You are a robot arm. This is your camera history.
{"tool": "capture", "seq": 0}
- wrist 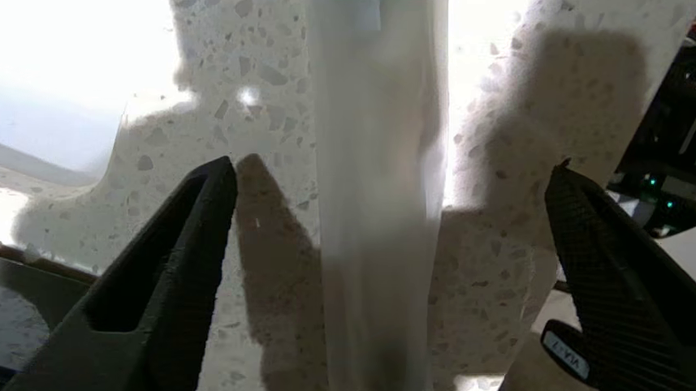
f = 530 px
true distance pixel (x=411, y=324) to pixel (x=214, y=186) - 60 mm
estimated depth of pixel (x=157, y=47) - 128 mm
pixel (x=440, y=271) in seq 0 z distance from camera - 149 mm
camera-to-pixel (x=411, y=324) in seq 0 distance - 134 mm
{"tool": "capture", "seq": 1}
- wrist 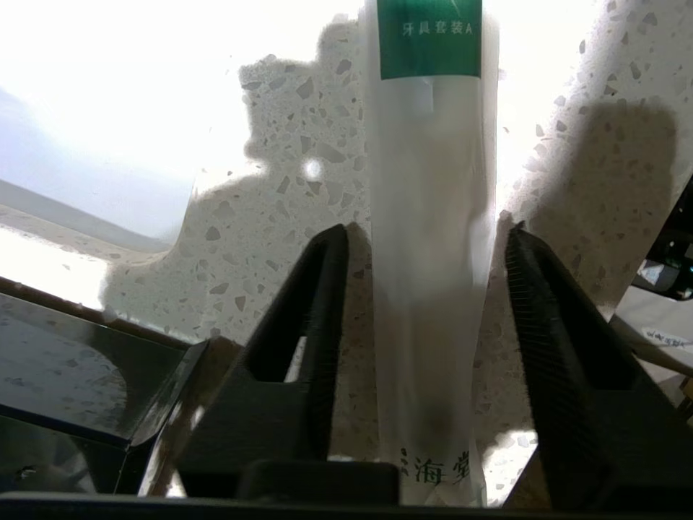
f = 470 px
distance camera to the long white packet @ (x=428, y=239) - 117 mm
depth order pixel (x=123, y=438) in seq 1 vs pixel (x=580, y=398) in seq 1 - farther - pixel (x=123, y=438) in seq 1
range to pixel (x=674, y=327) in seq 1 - 745 mm
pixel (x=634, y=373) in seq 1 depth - 85 mm
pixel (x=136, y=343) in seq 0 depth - 79 mm
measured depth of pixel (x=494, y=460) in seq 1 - 153 mm
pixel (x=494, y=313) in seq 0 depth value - 155 mm
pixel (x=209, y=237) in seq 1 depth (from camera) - 135 mm
